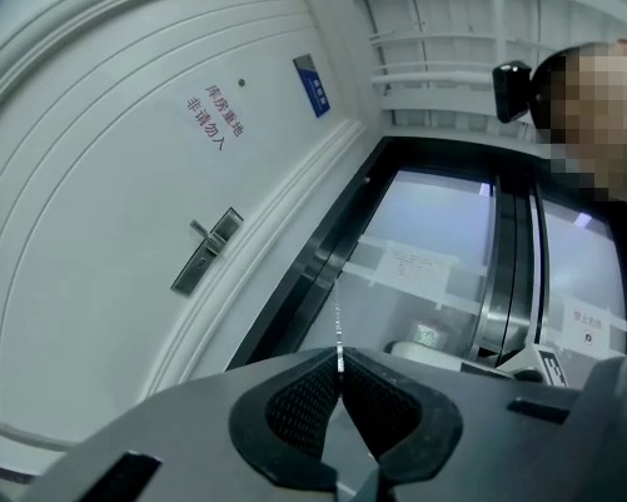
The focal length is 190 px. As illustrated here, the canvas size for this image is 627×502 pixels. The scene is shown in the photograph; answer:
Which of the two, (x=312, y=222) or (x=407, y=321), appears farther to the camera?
(x=312, y=222)

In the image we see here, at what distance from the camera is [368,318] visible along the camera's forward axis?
29.00 inches

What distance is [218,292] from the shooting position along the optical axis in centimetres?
61.1

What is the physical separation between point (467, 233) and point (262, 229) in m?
0.936

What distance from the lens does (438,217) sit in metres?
0.865

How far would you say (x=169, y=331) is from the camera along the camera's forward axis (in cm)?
52.7

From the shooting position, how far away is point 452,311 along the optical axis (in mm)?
599

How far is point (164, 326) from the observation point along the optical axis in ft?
1.678

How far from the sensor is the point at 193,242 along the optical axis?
54.9 centimetres

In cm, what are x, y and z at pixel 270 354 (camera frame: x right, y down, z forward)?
(-20.2, 47.3, 79.3)

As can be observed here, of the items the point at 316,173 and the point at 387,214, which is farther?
the point at 387,214

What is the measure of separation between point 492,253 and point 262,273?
0.980 m

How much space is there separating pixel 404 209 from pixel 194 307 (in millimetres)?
1089

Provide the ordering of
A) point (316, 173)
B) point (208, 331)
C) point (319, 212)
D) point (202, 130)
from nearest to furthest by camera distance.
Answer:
point (202, 130) → point (208, 331) → point (316, 173) → point (319, 212)

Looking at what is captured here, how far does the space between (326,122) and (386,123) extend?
80.9 centimetres

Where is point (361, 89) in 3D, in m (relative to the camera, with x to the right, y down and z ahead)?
(0.263, -0.988, 0.928)

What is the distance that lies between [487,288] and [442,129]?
4.289 feet

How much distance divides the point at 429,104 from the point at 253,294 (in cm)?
161.3

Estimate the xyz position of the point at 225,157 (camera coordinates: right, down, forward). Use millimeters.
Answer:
(-283, -300, 553)

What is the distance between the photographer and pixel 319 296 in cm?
88.5

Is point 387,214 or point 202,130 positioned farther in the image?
point 387,214

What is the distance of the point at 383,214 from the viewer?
102.7 centimetres

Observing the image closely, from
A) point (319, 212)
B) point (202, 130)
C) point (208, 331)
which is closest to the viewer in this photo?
point (202, 130)
